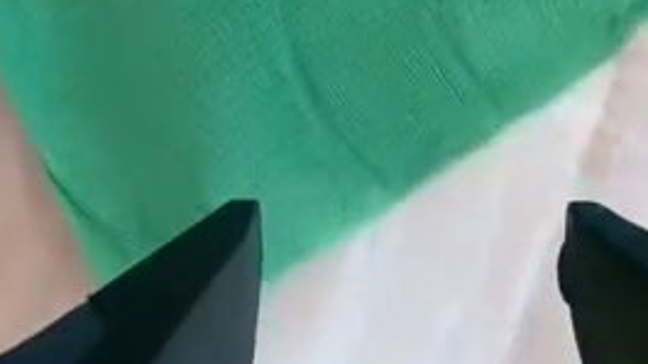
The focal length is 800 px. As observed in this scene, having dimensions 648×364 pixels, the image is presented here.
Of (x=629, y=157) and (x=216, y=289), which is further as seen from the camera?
(x=629, y=157)

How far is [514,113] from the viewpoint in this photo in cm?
17.6

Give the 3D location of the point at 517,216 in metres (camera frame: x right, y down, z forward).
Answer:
(0.044, 0.007, 0.180)

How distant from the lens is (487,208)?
0.179m

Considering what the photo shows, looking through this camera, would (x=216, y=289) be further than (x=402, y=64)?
No

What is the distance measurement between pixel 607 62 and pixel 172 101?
98 millimetres

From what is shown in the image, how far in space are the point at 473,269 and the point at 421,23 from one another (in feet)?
0.186

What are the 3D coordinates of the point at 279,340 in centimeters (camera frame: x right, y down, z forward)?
(-1.0, 3.5, 18.0)

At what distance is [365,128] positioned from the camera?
0.174 metres

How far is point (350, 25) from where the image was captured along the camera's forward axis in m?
0.170

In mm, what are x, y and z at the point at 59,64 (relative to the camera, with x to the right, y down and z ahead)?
(-56, -25, 167)

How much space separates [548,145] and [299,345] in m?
0.072

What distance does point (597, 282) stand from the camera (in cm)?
9.4

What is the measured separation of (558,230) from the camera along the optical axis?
0.594ft

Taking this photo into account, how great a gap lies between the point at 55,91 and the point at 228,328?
0.324 feet

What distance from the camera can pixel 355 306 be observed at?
0.180 meters

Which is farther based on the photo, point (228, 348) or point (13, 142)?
point (13, 142)

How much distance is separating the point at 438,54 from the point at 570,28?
1.22 inches

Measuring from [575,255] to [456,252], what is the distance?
0.264 ft

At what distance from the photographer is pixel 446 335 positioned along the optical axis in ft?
0.601

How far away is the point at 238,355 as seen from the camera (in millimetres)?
94
